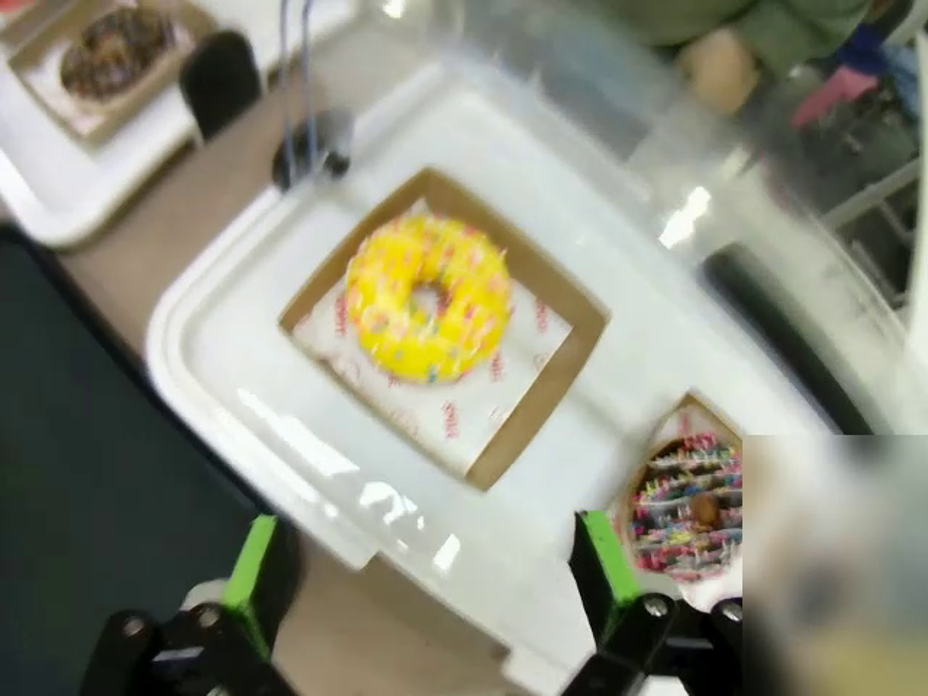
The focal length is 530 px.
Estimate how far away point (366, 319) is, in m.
0.268
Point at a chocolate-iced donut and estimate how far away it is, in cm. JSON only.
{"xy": [118, 50], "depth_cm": 27.6}
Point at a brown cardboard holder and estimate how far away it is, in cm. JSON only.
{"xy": [442, 195], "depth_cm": 30.4}
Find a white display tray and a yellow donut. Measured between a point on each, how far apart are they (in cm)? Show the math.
White display tray: at (485, 551), depth ≈ 29.2 cm
Yellow donut: at (421, 347), depth ≈ 27.0 cm
Difference in the image plane ≈ 12.3 cm
Depth difference = 29.2 - 27.0 = 2.2 cm
Distance = √(difference in the image plane² + depth difference²) = √(12.3² + 2.2²) = 12.5 cm
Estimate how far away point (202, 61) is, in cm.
24.9
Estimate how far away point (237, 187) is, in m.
0.307
